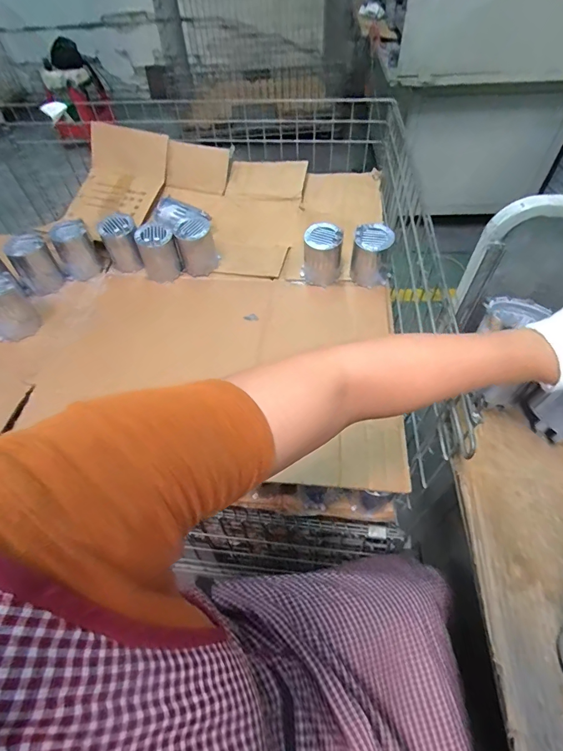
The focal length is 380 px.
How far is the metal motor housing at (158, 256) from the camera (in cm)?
98.1
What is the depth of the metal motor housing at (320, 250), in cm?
91.3
